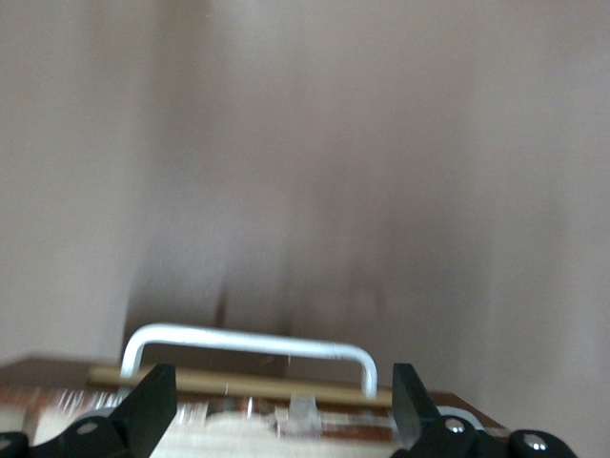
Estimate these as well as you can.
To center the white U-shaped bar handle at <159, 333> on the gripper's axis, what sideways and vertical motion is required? Shift 105 mm left and 27 mm down.
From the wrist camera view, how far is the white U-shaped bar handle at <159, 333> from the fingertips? The gap is 162 mm.
